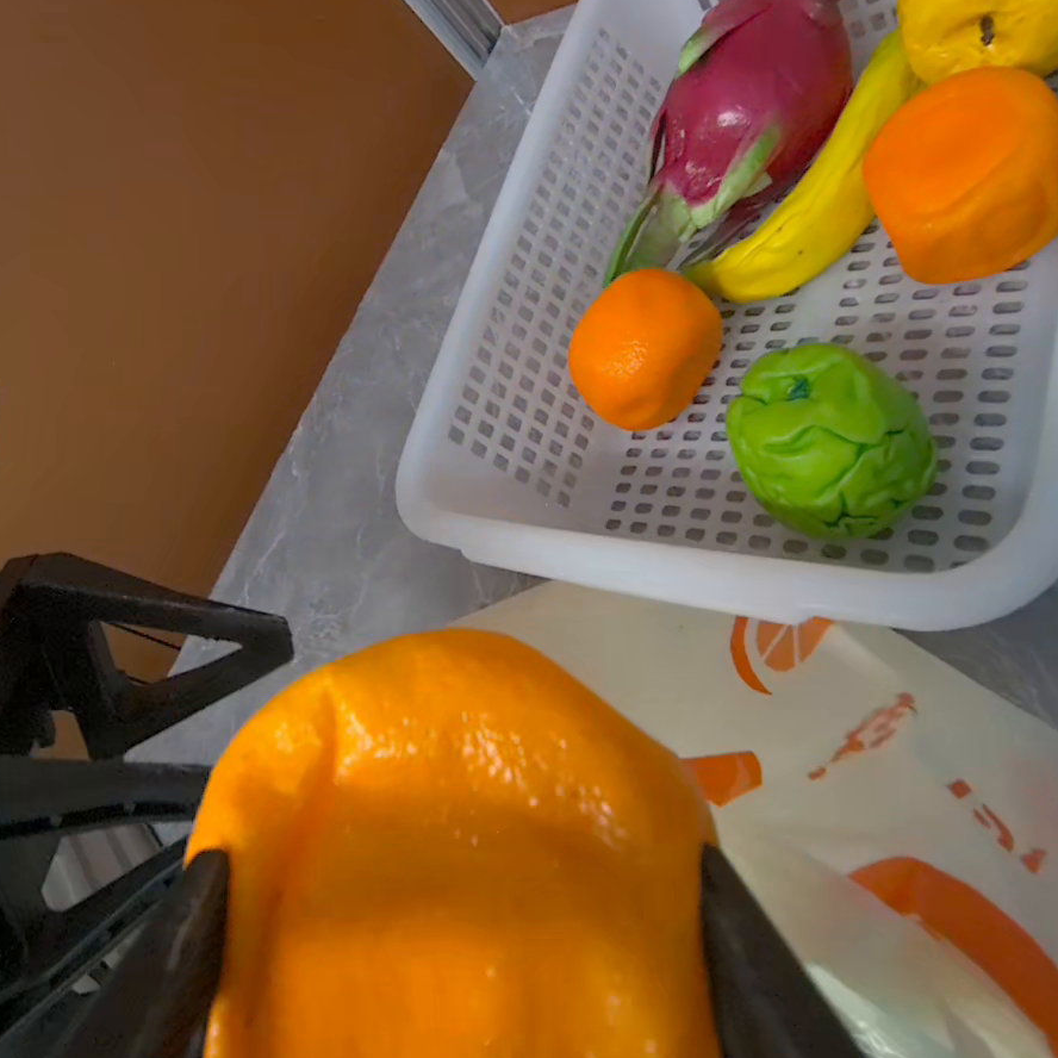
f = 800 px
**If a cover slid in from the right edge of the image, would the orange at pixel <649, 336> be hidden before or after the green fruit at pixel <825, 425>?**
after

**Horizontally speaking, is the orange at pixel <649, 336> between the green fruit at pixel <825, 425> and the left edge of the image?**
yes

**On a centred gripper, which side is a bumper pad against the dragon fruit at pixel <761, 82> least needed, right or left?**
left

